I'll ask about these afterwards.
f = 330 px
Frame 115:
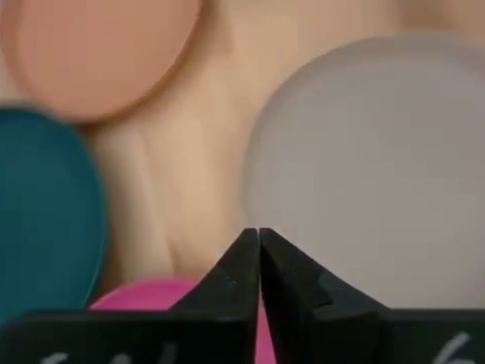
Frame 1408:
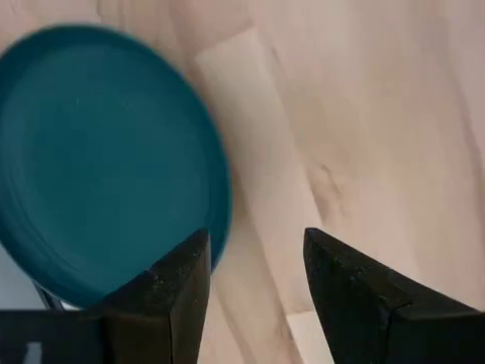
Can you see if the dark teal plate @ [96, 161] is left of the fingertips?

Yes.

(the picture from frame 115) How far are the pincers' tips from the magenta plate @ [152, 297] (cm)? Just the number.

15.0

